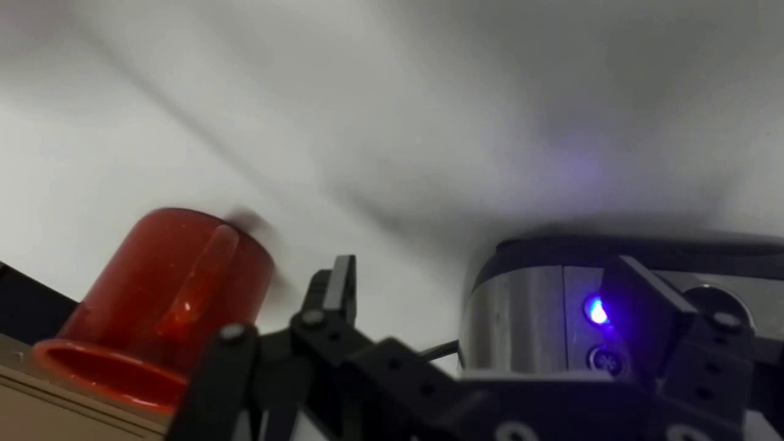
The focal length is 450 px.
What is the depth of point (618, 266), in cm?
15.0
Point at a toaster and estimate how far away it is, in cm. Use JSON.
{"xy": [514, 319], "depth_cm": 17.2}
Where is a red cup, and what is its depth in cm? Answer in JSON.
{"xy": [172, 288], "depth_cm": 20.6}
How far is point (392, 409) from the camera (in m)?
0.086
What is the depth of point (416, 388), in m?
0.086
